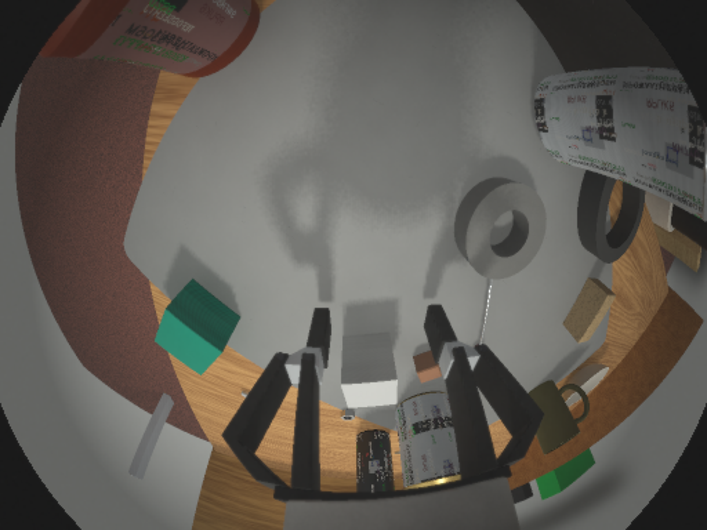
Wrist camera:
Pick the farther one: the block at column 369, row 370 or the point at column 421, row 66.
Answer: My answer is the block at column 369, row 370.
What distance separates the can at column 427, row 440 from the camera? In millimeters, please.
Answer: Close to 181 mm.
Taking 60 mm as the threshold, is the point at column 365, row 112 beyond it from the camera? Answer yes or no.
Answer: Yes
Tell me how far into the scene the point at column 282, row 133 sits, measured from the camera. In millimeters, please.
Answer: Depth: 114 mm.
the depth at the box at column 588, row 309? In millimeters, please.
Answer: Depth: 156 mm.
